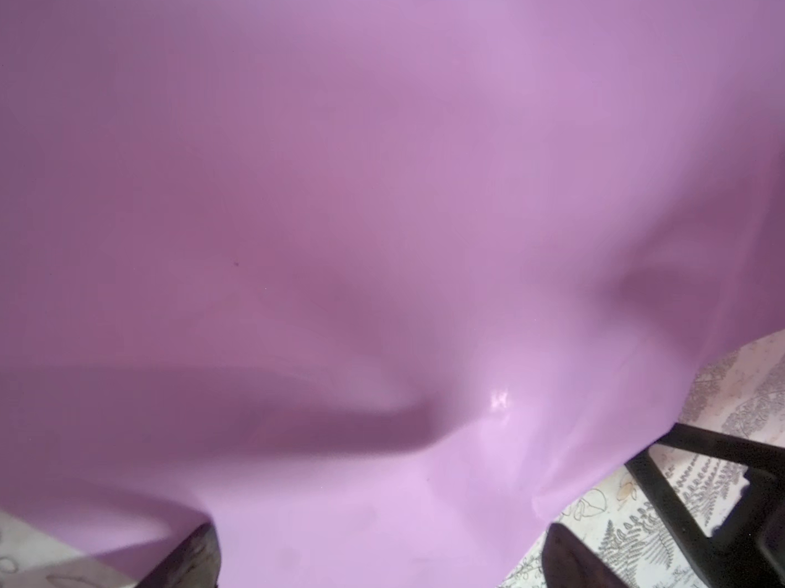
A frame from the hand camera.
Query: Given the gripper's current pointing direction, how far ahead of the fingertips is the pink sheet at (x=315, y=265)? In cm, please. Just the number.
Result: 1.6
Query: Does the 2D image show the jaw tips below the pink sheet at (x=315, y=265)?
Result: yes
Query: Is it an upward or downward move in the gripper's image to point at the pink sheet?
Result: up
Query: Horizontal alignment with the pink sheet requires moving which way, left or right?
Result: left
